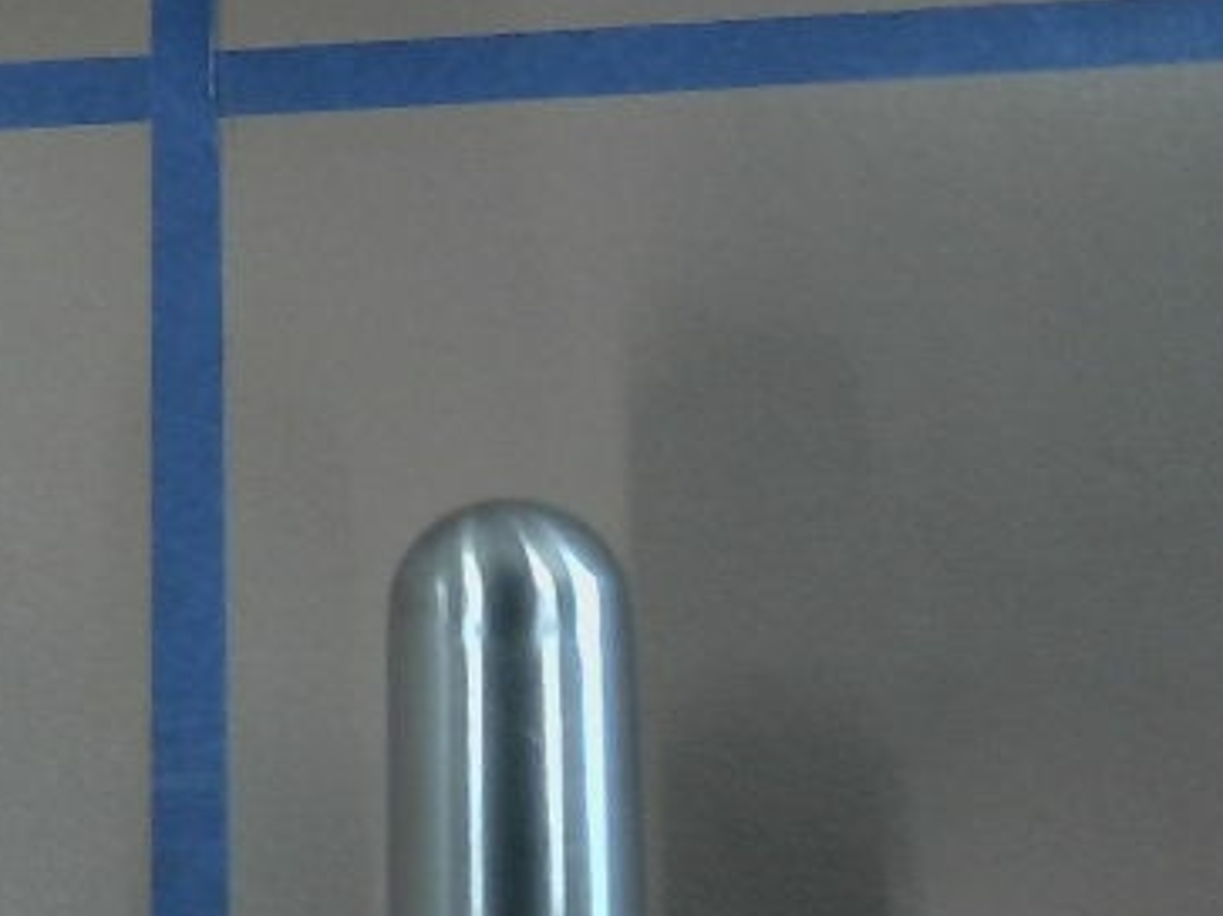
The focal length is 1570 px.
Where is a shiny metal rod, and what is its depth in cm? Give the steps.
Position in the image: (517, 782)
Edges: (392, 781), (635, 781)
Apparent size = 635 − 392 = 243 px
Physical size ≈ 2.3 cm
Depth = focal length × physical size / apparent size = 1570 × 2.3 / 243 = 14.9 cm
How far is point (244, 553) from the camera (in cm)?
20.4
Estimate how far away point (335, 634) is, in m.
0.20
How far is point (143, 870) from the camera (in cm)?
19.7
